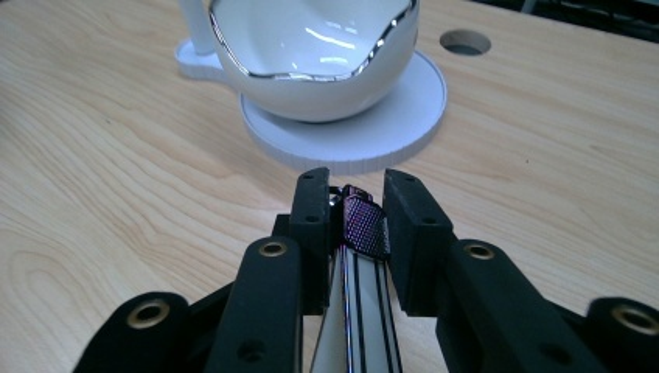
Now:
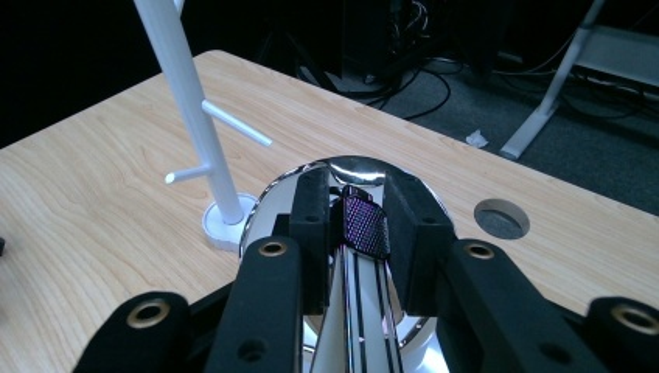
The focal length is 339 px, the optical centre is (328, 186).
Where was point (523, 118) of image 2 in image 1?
hidden
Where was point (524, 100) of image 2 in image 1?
hidden
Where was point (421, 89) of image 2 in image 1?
hidden
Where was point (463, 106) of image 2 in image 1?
hidden
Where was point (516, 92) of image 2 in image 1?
hidden
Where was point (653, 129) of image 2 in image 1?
hidden
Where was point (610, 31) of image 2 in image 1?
out of view
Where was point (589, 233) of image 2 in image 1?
[546, 48]
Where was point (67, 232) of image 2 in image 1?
[35, 78]
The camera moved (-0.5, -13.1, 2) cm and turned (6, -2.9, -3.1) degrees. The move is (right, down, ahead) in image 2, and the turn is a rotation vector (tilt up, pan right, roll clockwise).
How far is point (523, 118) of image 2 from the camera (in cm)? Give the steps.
Match in image 1: hidden, so can't triangulate
Depth ≈ 146.7 cm
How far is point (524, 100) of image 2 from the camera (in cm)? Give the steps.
Match in image 1: hidden, so can't triangulate
Depth ≈ 156.1 cm
